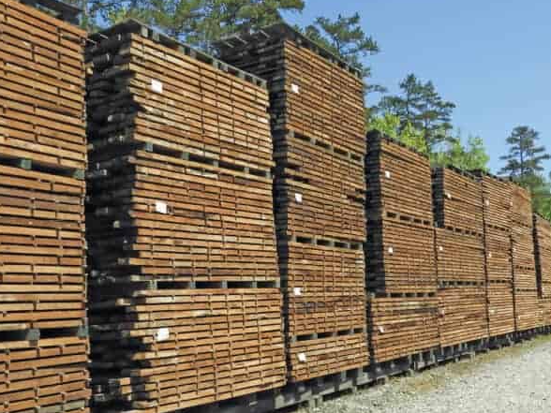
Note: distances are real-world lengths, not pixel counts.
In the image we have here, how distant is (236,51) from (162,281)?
185 inches

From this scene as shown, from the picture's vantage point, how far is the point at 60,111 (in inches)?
254

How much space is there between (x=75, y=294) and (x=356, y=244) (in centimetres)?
642

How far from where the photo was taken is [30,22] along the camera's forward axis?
6324mm

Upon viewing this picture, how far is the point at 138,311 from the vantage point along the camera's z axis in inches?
275

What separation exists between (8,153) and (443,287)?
38.4ft

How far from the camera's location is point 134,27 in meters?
7.59

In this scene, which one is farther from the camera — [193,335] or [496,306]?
[496,306]

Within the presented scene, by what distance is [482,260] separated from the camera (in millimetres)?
17958

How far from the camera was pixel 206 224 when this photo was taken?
805 centimetres

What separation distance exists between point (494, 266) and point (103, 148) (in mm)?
14314

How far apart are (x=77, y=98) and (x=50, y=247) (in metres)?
1.57

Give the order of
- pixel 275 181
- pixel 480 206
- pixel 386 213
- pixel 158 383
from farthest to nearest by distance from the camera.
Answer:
pixel 480 206, pixel 386 213, pixel 275 181, pixel 158 383

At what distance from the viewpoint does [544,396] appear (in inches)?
408

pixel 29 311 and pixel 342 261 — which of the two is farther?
pixel 342 261

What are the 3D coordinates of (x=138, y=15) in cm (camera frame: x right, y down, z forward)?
(-670, -930, 3259)

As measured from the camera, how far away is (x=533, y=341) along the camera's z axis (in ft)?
71.1

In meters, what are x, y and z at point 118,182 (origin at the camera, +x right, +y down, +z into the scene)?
(-1.75, -0.27, 7.35)

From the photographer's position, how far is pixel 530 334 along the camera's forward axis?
22634mm

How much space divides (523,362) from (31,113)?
12835 mm

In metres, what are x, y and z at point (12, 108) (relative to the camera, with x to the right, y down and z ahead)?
(-2.38, -0.89, 5.99)

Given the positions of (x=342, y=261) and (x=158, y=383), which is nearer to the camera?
(x=158, y=383)

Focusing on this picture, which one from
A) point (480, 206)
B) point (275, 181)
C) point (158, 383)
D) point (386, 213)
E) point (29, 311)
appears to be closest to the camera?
point (29, 311)
